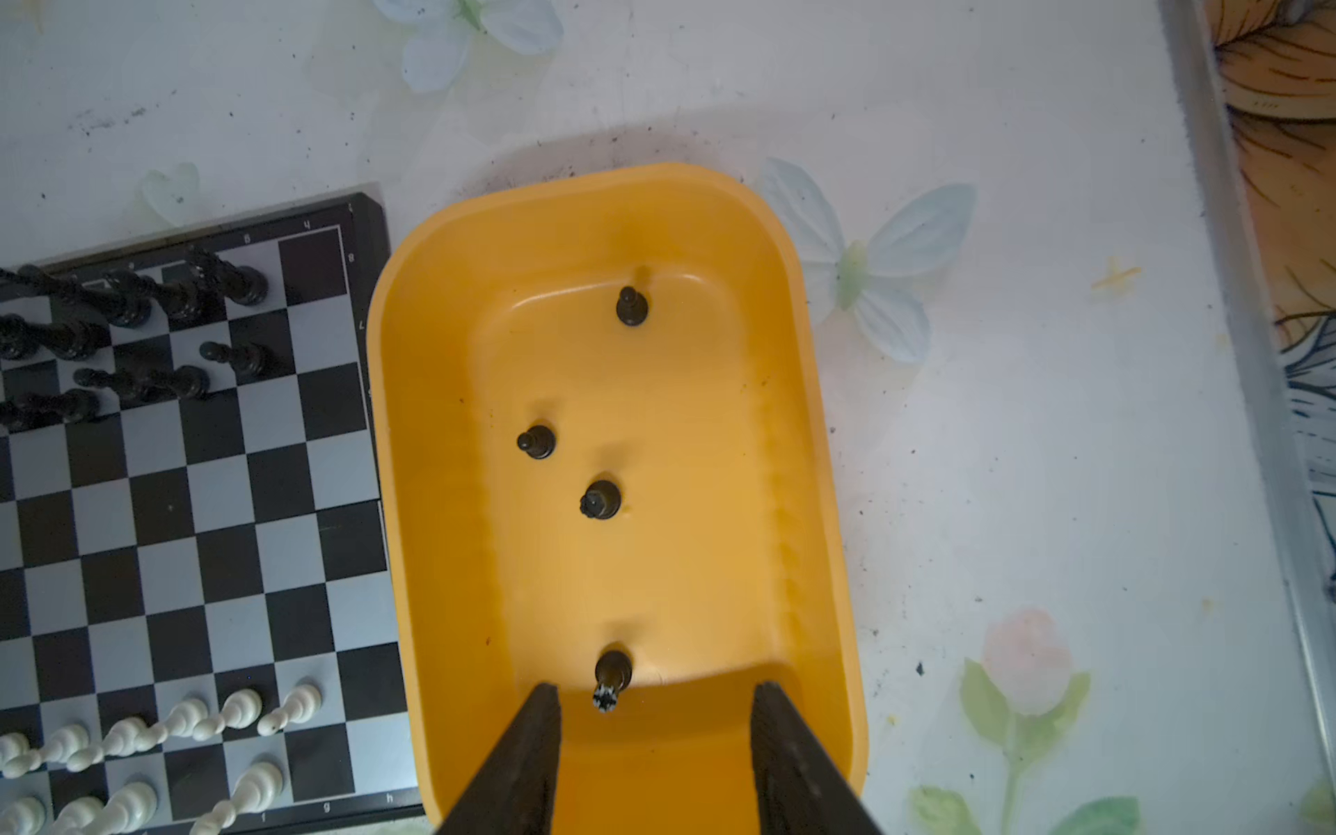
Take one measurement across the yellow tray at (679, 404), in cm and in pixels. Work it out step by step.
Physical span ≈ 16.6 cm
Edges: (388, 540), (832, 481)
Span in pixels = √((832 - 388)² + (540 - 481)²) = 448 px
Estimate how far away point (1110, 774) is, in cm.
21.9
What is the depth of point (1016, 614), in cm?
22.3
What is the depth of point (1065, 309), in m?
0.225
